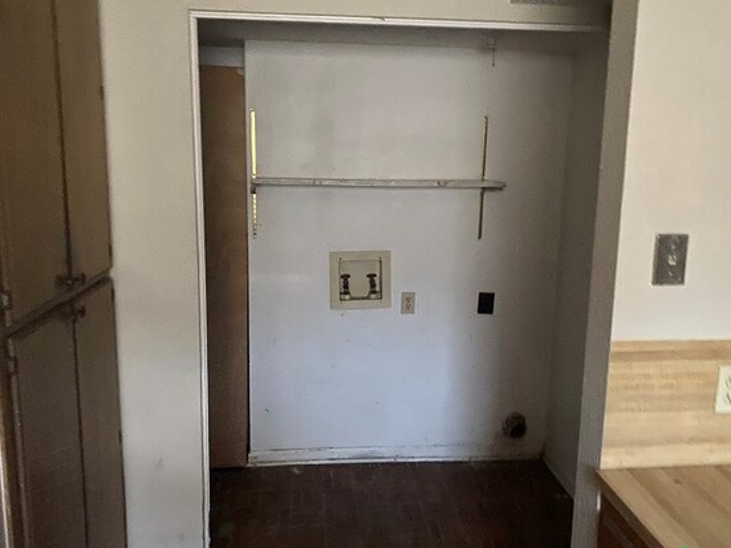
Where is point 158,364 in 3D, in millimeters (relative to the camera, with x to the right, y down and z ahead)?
(-713, 311, 2183)

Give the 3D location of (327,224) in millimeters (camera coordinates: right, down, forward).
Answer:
(-187, -239, 3067)

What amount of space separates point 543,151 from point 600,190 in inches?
64.3

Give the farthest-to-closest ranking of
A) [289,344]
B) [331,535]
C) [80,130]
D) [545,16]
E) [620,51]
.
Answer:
1. [289,344]
2. [331,535]
3. [545,16]
4. [80,130]
5. [620,51]

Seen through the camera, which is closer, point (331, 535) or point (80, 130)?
point (80, 130)

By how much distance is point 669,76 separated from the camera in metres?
1.39

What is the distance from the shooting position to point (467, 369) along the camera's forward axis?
3276mm

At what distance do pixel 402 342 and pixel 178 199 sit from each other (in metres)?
1.51

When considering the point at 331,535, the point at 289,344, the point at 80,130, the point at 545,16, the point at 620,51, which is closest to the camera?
the point at 620,51

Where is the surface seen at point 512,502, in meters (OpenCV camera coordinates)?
(0.69, 1.07, 2.97)

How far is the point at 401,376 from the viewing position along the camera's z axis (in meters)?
3.26

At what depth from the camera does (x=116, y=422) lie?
2139 millimetres

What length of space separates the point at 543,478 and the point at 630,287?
2.02 metres

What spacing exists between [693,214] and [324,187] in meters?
1.86

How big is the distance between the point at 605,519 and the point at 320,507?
1662 millimetres

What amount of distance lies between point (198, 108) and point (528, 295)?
6.23 feet

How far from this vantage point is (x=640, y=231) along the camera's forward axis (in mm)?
1443

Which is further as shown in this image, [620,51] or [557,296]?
[557,296]

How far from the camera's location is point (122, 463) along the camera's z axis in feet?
7.28

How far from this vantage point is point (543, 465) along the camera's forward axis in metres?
3.33

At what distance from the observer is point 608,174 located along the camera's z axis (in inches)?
58.9

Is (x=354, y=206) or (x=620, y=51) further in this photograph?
(x=354, y=206)

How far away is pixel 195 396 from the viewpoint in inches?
87.2
